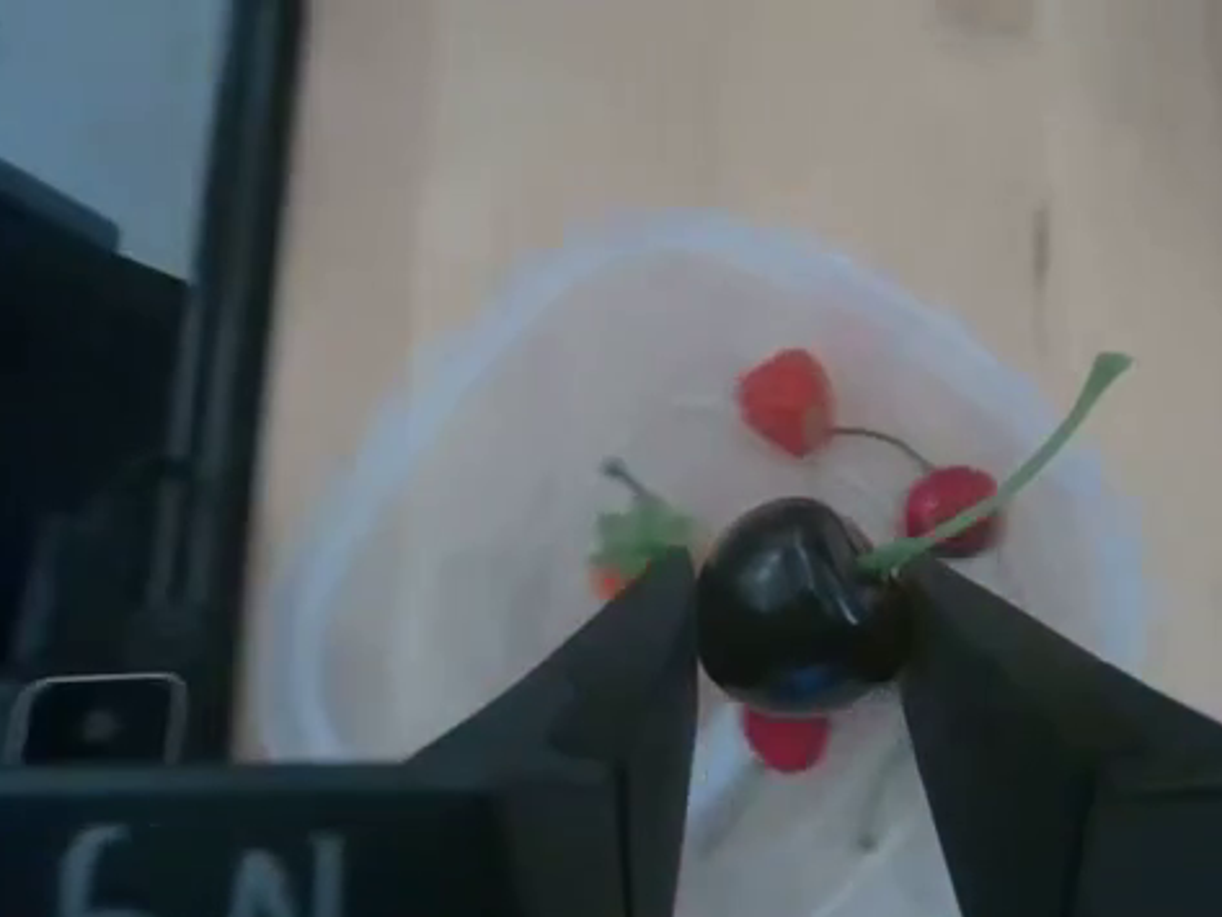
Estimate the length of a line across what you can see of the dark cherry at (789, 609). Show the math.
Physical size ≈ 2.6 cm
Edge pixels: (734, 524), (849, 702)
Apparent size = √((849 − 734)² + (702 − 524)²) = 212 px
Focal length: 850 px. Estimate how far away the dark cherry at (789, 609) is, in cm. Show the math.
Depth = focal length × physical size ÷ apparent size = 850 × 2.6 ÷ 212 = 10.4 cm
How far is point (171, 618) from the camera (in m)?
0.236
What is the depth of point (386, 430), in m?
0.252
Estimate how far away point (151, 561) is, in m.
0.240
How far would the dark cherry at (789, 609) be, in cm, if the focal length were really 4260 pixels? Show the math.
Depth = focal length × physical size ÷ apparent size = 4260 × 2.6 ÷ 212 = 52.2 cm
